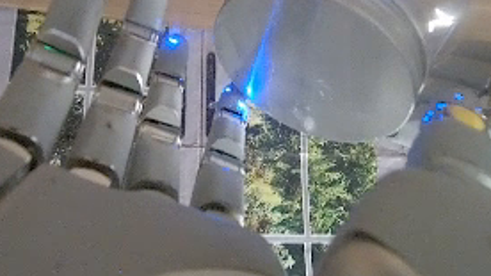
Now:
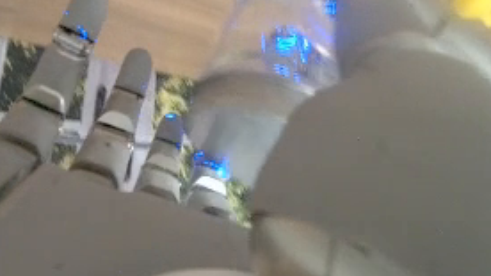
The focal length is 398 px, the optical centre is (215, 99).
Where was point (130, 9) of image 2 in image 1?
out of view
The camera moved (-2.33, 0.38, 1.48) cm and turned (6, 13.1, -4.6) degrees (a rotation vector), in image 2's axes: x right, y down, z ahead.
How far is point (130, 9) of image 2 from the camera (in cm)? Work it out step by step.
Same point in image 1: out of view, so can't triangulate
Depth by eye ≈ 51.7 cm
